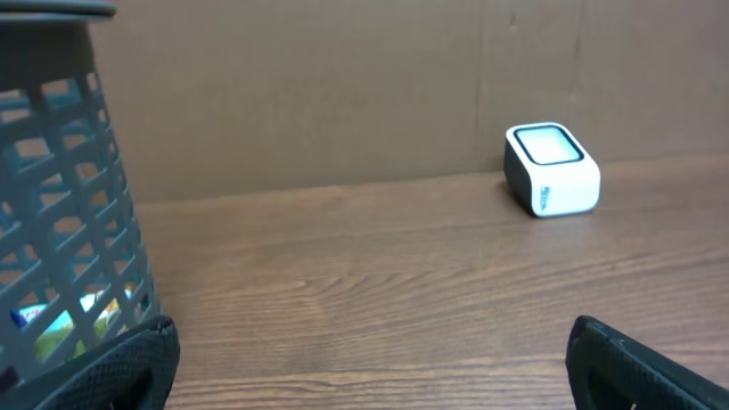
The distance between the lens and the grey plastic basket at 72,245 is 21 cm.
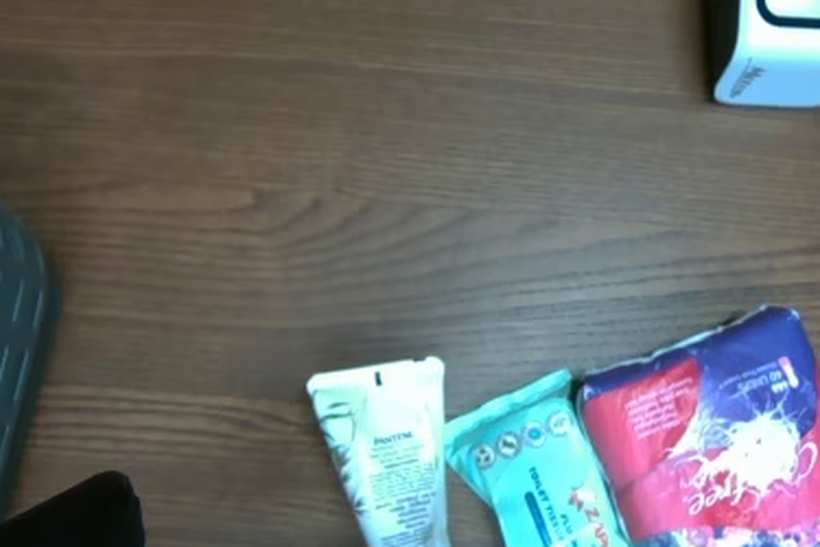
The distance between the lens and the tube at 379,403 is 38 cm.
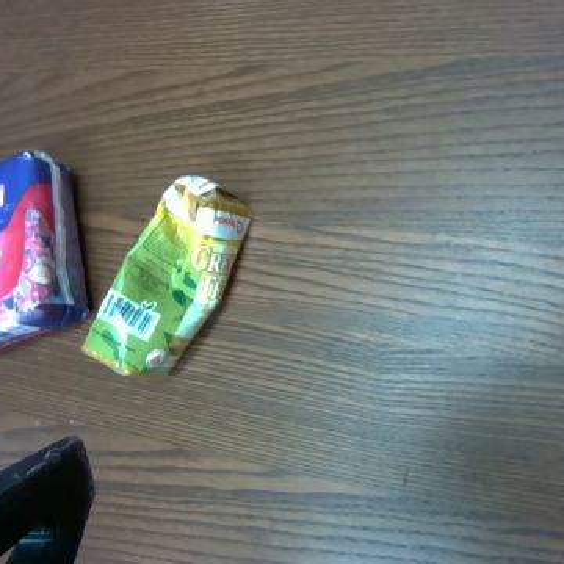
The distance between the lens and the pale green packet at 162,298 is 33 cm.
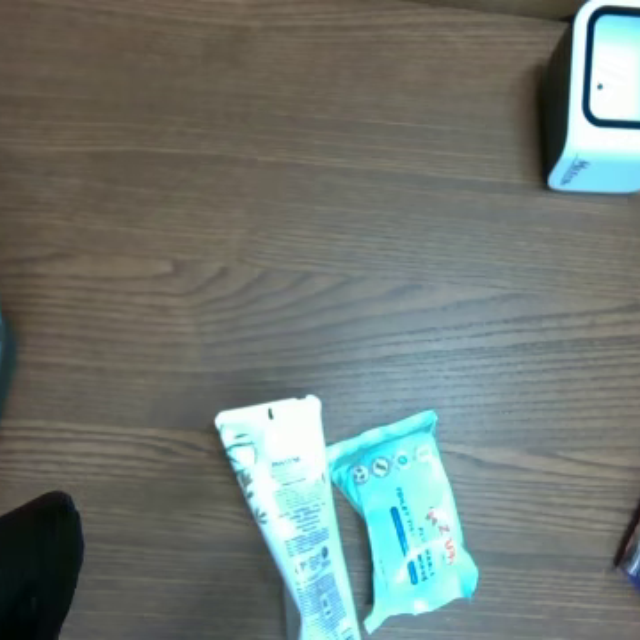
The distance between the lens and the teal packet at 390,473 is 39 cm.
